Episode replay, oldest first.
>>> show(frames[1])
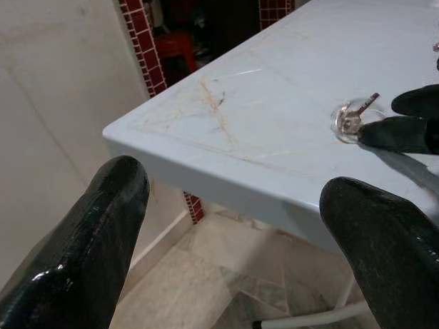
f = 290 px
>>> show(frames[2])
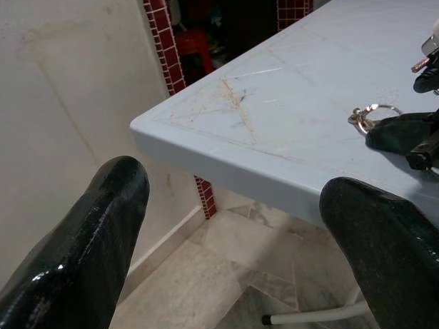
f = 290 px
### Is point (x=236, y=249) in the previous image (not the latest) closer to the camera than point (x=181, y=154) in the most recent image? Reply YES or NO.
NO

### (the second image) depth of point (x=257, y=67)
0.482 metres

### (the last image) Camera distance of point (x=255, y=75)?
0.455 metres

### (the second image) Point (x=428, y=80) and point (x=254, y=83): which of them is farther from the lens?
point (x=254, y=83)

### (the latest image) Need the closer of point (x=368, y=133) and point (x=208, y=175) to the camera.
point (x=368, y=133)

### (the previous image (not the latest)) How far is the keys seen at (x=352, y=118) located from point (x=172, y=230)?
0.883 metres

